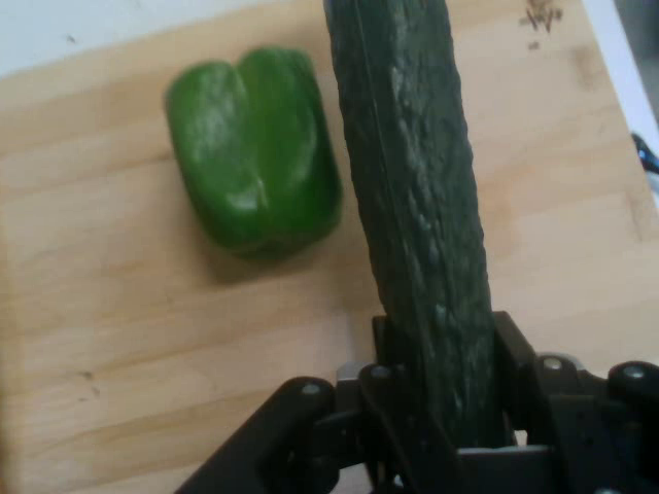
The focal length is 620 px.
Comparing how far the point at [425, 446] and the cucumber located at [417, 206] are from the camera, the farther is the cucumber located at [417, 206].
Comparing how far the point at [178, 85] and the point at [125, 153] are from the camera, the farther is the point at [125, 153].
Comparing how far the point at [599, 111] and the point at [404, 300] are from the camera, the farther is the point at [599, 111].
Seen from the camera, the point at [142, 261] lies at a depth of 29.4 centimetres.
